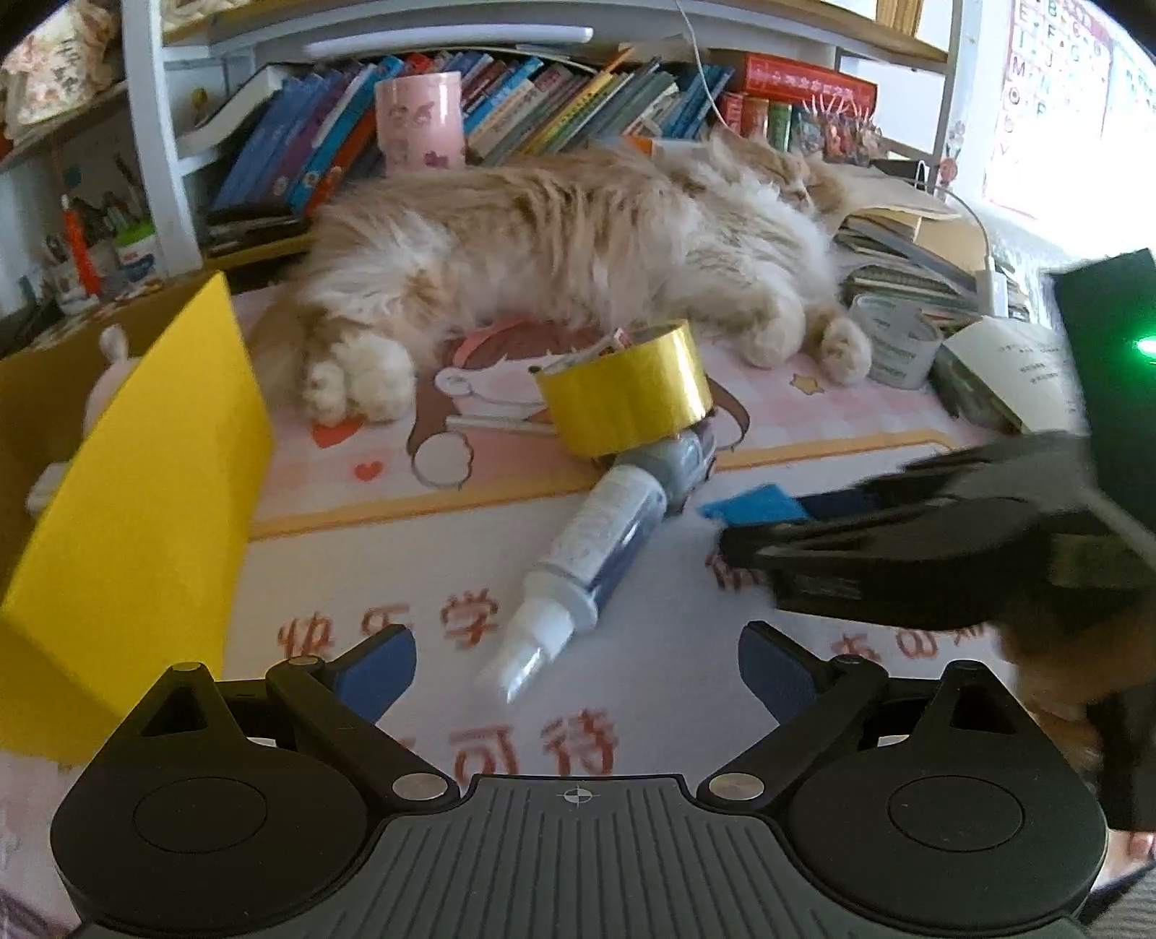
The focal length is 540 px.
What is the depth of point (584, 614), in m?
0.194
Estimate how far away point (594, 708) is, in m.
0.193
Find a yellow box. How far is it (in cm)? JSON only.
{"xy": [182, 454], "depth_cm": 18.0}
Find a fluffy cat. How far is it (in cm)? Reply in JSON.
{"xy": [607, 239], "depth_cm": 35.8}
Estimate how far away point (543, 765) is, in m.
0.177
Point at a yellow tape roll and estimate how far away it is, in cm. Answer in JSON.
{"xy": [636, 396], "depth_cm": 23.4}
